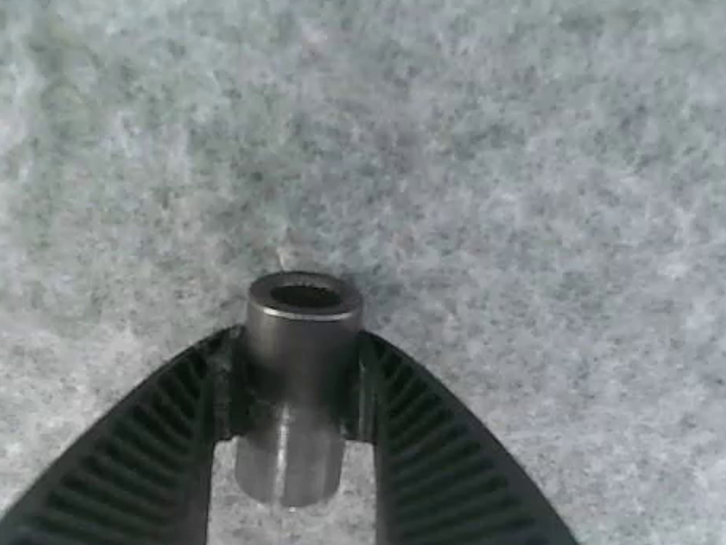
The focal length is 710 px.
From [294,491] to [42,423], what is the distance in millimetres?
50

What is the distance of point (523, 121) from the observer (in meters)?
0.109

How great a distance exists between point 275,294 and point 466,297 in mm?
32

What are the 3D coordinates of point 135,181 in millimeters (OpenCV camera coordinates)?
(-36, -14, 113)

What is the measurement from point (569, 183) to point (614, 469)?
5.6 cm

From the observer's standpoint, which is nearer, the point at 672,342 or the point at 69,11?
the point at 69,11

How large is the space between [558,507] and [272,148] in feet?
0.281

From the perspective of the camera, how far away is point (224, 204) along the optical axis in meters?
0.114

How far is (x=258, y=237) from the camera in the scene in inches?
4.57

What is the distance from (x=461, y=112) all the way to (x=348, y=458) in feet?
0.215

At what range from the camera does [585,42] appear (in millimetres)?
105

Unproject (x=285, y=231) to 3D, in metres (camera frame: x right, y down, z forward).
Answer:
(-0.013, -0.007, 0.116)

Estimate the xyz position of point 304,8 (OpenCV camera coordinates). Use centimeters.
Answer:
(-0.9, -3.8, 10.3)

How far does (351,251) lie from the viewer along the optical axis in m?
0.117

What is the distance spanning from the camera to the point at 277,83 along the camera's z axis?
0.107 m

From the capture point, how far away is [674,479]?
13.5cm

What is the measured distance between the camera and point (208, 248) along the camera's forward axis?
0.117 m

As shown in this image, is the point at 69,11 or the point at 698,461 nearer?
the point at 69,11

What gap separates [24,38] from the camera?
10.4cm

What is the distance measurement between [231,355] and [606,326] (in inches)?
2.47

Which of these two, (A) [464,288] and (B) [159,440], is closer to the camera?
(B) [159,440]
